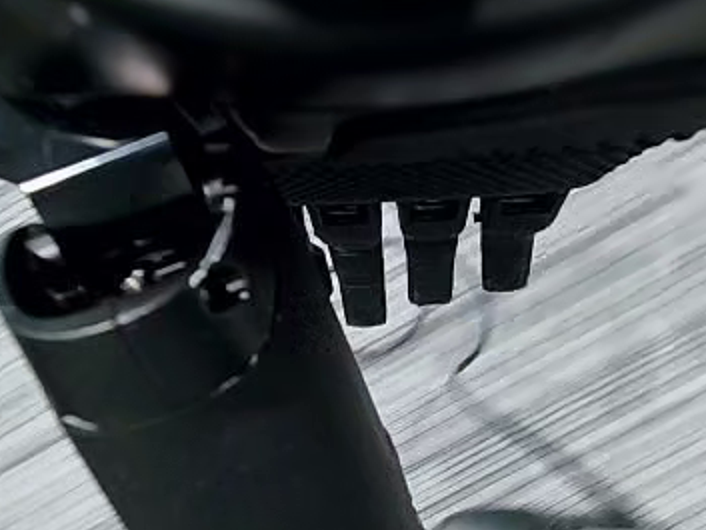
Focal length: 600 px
Tell me the distance between the surface at (629,325) and the surface at (613,371).
Answer:
1.9 in
Find the depth of the surface at (481,159).
Answer:
2.8 in
Judge whether the surface at (701,165) lies more than 60 in away from the camera. Write 1 for yes and 0 for no.
Answer:
0
Q: distance between the surface at (645,435) and the surface at (481,159)?
Answer:
23.0 in
